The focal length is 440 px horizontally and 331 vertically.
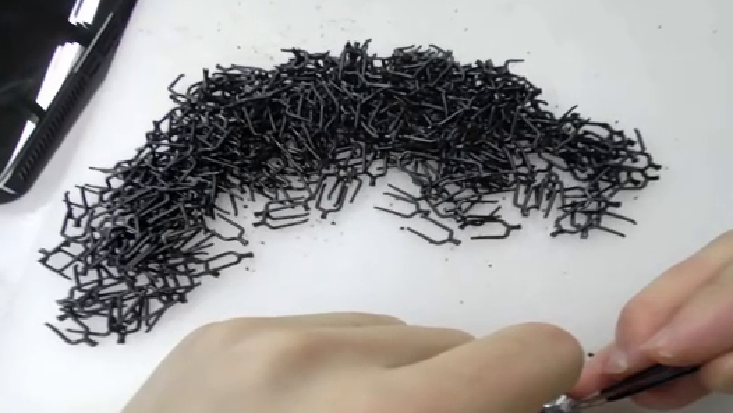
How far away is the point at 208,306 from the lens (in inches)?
5.49

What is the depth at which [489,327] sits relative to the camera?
0.133m

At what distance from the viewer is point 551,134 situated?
179mm

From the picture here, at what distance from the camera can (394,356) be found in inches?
2.91

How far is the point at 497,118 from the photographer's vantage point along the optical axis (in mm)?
180

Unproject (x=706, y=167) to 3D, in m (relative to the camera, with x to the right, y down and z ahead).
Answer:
(0.125, -0.018, 0.172)

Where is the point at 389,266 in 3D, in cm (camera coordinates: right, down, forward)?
(0.7, 2.7, 14.9)

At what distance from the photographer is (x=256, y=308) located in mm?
139

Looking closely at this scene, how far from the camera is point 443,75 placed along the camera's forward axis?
189 mm

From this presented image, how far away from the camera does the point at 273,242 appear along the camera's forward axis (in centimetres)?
15.6

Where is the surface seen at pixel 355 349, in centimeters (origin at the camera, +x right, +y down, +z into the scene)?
(-0.2, 3.4, 7.6)

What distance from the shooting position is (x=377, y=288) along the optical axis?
14.3cm
